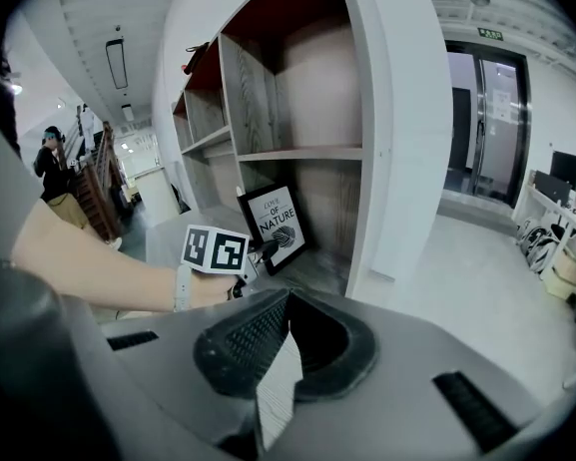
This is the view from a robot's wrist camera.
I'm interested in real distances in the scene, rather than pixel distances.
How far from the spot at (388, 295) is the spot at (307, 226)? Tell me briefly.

271 mm or so.

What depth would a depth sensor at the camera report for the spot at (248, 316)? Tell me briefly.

Close to 67 mm.

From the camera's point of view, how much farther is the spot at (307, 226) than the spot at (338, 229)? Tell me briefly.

Close to 71 mm.

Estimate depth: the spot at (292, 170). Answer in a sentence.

I'd estimate 368 mm.

